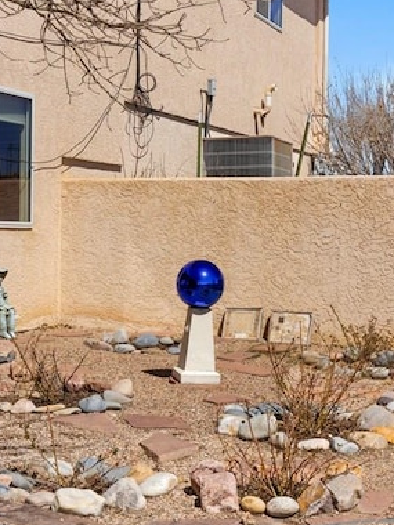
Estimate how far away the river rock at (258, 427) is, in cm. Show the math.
Opposite edges: (238, 427), (278, 427)
Physical size: about 24.5 cm
Size in the image = 278 - 238 = 40 px
Focal length: about 820 px
Distance = focal length * physical size / size in the image = 820 * 24.5 / 40 = 502.2 cm
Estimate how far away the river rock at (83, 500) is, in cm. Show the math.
Opposite edges: (54, 499), (105, 504)
Physical size: about 23.9 cm
Size in the image = sqrt((105 - 54)^2 + (504 - 499)^2) = 51 px
Distance = focal length * physical size / size in the image = 820 * 23.9 / 51 = 384.3 cm
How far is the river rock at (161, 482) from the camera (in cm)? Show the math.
Opposite edges: (142, 493), (176, 476)
Physical size: about 19.5 cm
Size in the image = sqrt((176 - 142)^2 + (493 - 476)^2) = 38 px
Distance = focal length * physical size / size in the image = 820 * 19.5 / 38 = 420.8 cm
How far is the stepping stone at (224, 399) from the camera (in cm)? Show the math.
Opposite edges: (203, 399), (244, 399)
Physical size: about 31.3 cm
Size in the image = 244 - 203 = 41 px
Distance = focal length * physical size / size in the image = 820 * 31.3 / 41 = 626.0 cm
